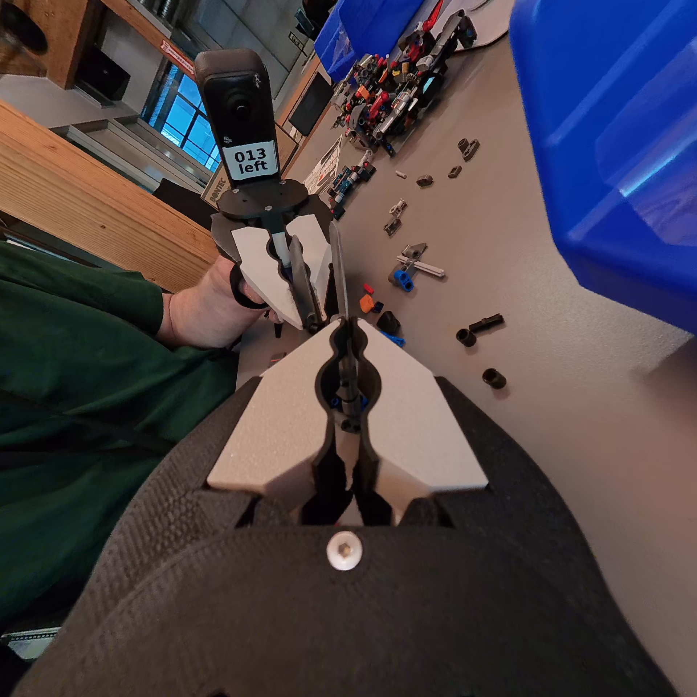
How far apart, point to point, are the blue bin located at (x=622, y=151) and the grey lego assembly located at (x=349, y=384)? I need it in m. They're about 0.117 m apart.
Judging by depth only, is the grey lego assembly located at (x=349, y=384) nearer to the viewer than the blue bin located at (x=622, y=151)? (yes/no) no
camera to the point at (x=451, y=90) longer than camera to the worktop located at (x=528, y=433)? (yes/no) yes
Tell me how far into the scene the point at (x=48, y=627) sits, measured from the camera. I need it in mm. About 303 mm from the camera.
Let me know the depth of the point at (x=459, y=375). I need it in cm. It's about 15.2 cm away.
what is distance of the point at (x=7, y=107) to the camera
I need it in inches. About 26.8 in from the camera.
